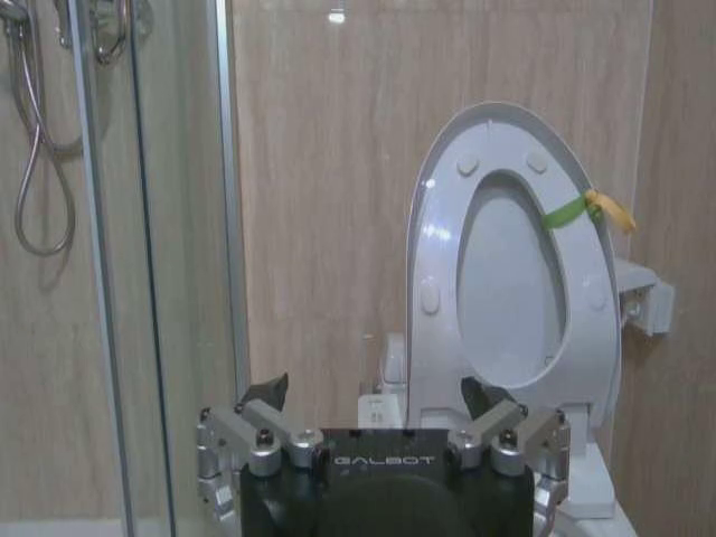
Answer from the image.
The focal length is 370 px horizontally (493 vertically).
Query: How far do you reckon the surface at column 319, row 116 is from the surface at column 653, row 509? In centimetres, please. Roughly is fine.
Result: Straight line: 118 cm.
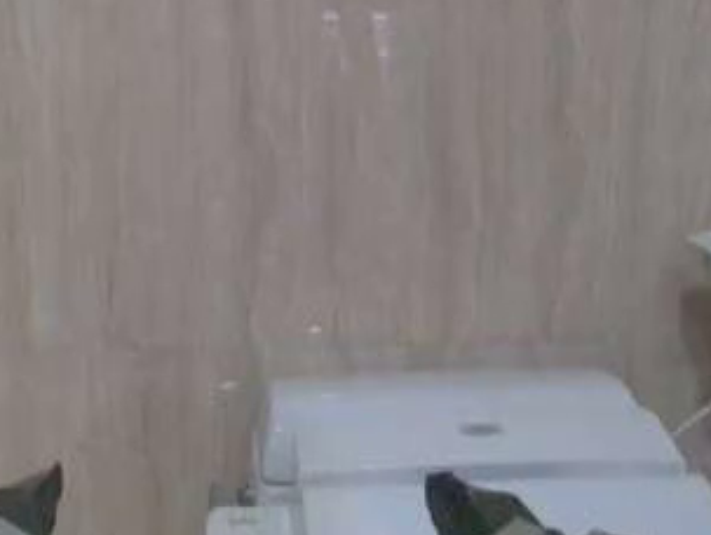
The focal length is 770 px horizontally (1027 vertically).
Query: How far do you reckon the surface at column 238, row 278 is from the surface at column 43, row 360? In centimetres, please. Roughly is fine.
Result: Straight line: 27 cm.
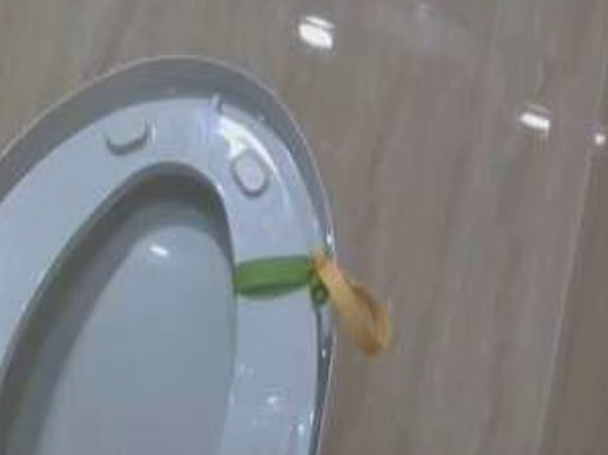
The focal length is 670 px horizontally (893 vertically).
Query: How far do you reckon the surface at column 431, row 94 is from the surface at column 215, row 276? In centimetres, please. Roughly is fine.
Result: Straight line: 44 cm.
